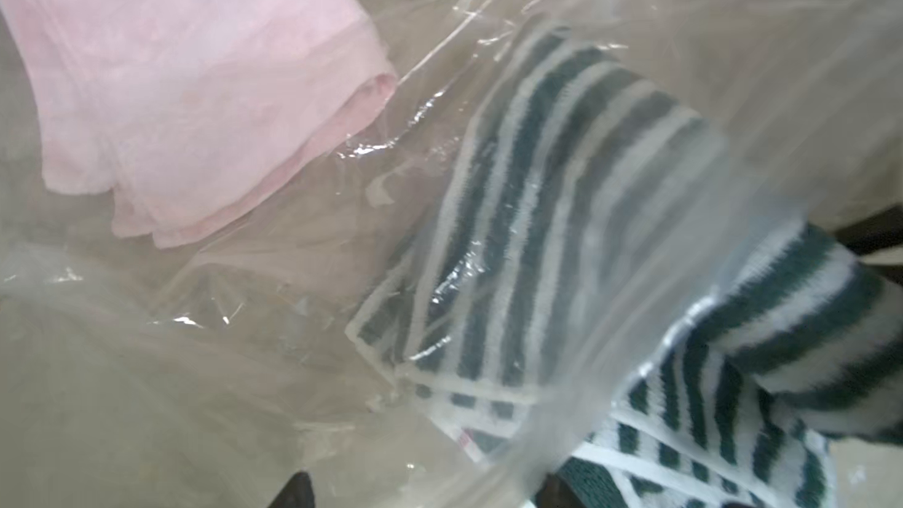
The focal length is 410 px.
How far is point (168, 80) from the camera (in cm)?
21.2
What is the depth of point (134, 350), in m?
0.227
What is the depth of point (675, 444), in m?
0.152
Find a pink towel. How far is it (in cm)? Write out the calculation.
Position in the image: (202, 50)
Endpoints: (34, 95), (358, 5)
Span in the image = sqrt((358 - 34)**2 + (95 - 5)**2) = 336 px
Real span ~ 17.8 cm
Distance from the camera = focal length * real span / span in the image = 410 * 17.8 / 336 = 21.7 cm
